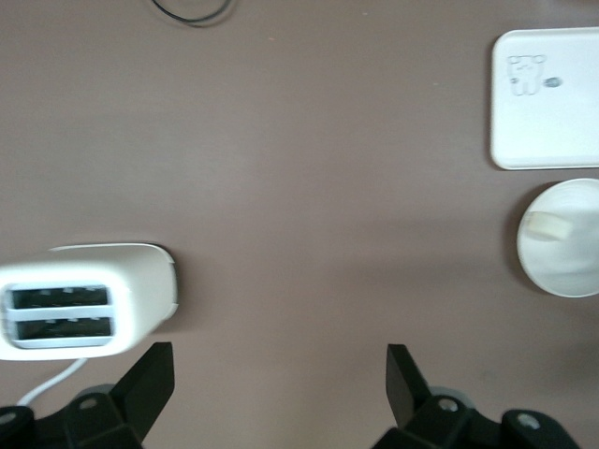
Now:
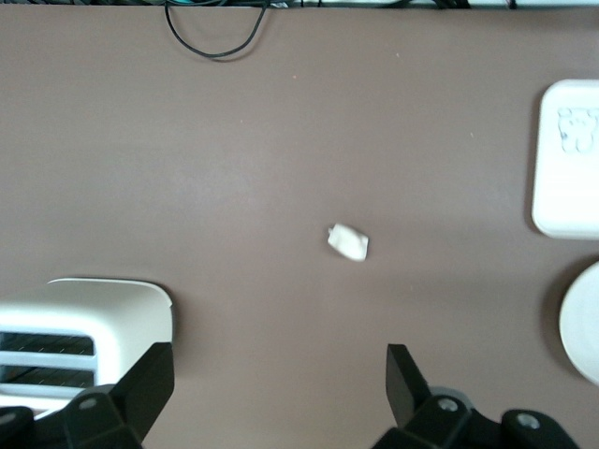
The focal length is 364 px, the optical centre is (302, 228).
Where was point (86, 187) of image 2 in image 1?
[77, 157]
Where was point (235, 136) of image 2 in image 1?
[219, 98]
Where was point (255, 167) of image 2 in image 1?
[241, 126]
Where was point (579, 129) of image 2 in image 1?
[527, 74]
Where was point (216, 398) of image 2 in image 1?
[221, 346]
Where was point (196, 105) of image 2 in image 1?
[179, 70]
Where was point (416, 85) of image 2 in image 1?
[383, 41]
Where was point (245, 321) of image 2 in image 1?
[243, 271]
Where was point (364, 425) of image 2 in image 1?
[358, 355]
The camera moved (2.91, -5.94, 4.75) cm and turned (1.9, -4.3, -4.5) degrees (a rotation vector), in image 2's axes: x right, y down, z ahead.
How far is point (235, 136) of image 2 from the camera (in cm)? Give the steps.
Same point in image 1: (219, 98)
Lens distortion: small
Without the rotation = (219, 98) rotated by (-1.9, 4.3, 4.5) degrees = (258, 108)
Shift in y = 108 - 136 = -28 px
Pixels from centre = 108 - 228 = -120 px
Depth = (focal length * move down - pixels from centre * move ahead) / shift = (364 * (-5.94) - (-120) * 4.75) / (-28) = (-2162.16 - (-570)) / (-28) = -1592.16 / (-28) = 56.9 cm
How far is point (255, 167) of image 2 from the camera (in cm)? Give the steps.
Same point in image 1: (241, 126)
Lens distortion: small
Without the rotation = (241, 126) rotated by (-1.9, 4.3, 4.5) degrees = (277, 136)
Shift in y = 136 - 167 = -31 px
Pixels from centre = 136 - 228 = -92 px
Depth = (focal length * move down - pixels from centre * move ahead) / shift = (364 * (-5.94) - (-92) * 4.75) / (-31) = (-2162.16 - (-437)) / (-31) = -1725.16 / (-31) = 55.7 cm
